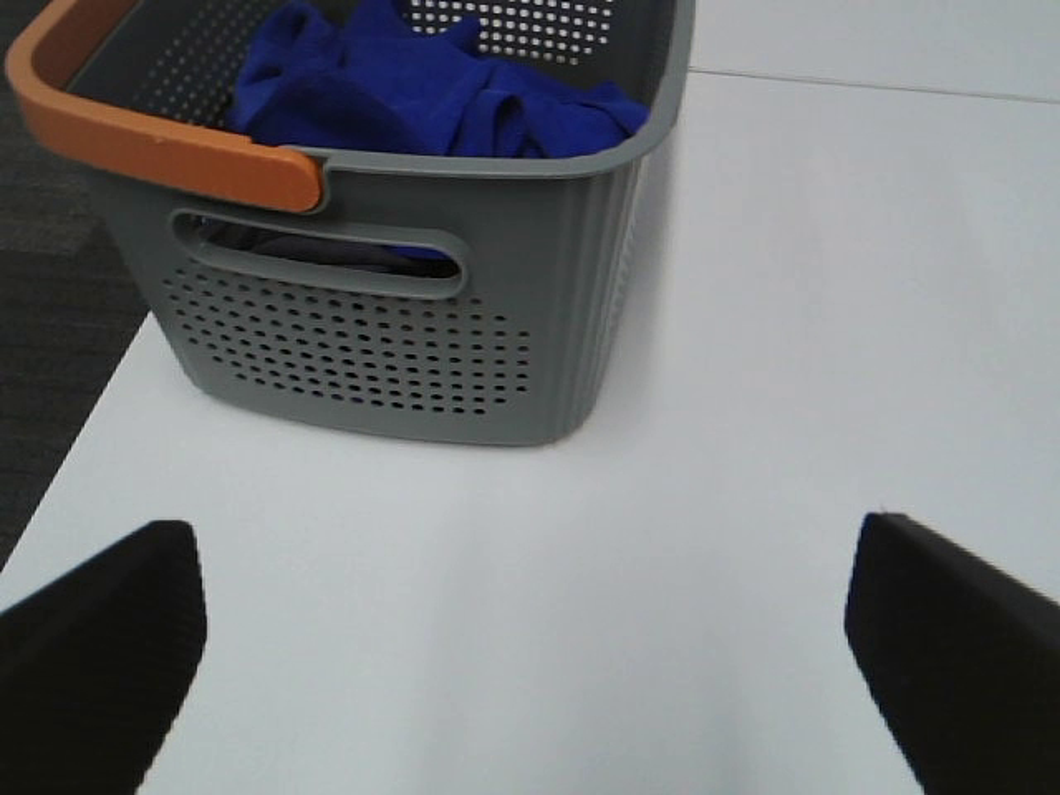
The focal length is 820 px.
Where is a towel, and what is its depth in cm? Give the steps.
Position in the image: (423, 91)
Edge pixels: (242, 66), (624, 92)
Size in the image = sqrt((624 - 242)^2 + (92 - 66)^2) = 383 px
Real size ≈ 24.7 cm
Depth = focal length * real size / size in the image = 820 * 24.7 / 383 = 52.9 cm
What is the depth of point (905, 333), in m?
0.496
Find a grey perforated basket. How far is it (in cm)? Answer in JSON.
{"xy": [416, 338], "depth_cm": 35.9}
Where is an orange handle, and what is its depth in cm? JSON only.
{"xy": [158, 141], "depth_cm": 28.7}
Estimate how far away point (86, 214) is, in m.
1.598
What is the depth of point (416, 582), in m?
0.384
